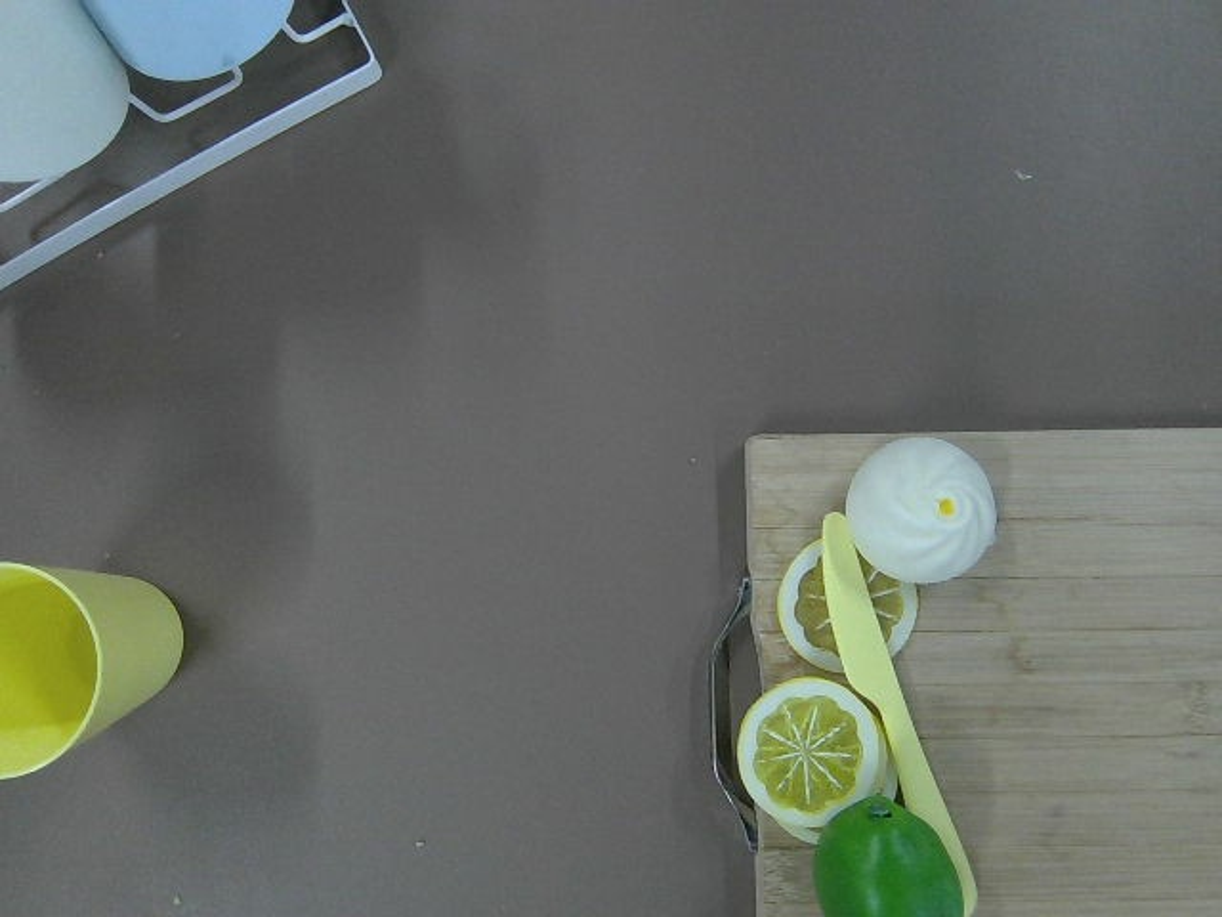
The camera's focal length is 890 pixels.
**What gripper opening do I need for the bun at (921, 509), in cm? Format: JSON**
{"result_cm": 6}

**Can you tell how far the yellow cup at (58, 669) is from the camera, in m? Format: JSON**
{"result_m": 0.38}

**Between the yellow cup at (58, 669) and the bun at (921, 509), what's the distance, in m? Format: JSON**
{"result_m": 0.37}

